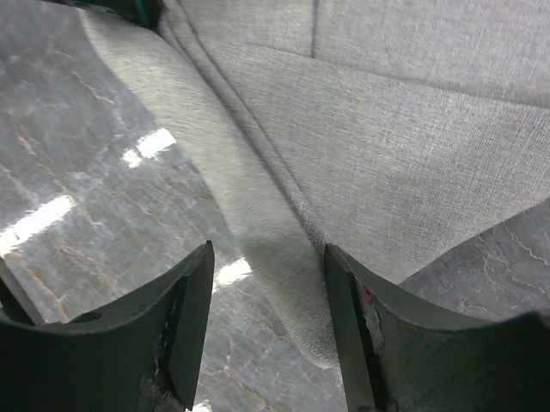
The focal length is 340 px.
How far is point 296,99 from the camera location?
183 mm

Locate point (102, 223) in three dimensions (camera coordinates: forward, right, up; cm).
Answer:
(21.4, -10.9, -1.1)

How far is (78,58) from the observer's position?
19.5cm

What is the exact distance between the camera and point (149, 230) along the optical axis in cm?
21.1

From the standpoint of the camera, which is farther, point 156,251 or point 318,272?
point 156,251

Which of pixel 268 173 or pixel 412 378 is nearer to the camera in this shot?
pixel 412 378

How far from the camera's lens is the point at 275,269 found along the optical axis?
0.179 metres

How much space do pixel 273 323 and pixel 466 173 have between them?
14.1 centimetres

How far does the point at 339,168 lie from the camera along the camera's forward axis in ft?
0.609

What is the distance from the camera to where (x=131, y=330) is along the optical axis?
65mm

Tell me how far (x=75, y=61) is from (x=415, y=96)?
0.194m

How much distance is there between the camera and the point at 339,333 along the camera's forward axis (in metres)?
0.122

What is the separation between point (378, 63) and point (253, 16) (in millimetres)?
71

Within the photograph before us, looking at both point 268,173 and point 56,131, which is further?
point 56,131

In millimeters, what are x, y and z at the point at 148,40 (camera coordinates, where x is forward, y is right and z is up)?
(167, -63, 83)

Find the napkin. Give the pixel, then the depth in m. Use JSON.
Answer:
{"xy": [412, 129], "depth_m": 0.177}

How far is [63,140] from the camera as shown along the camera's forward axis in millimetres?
206

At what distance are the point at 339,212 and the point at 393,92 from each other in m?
0.070
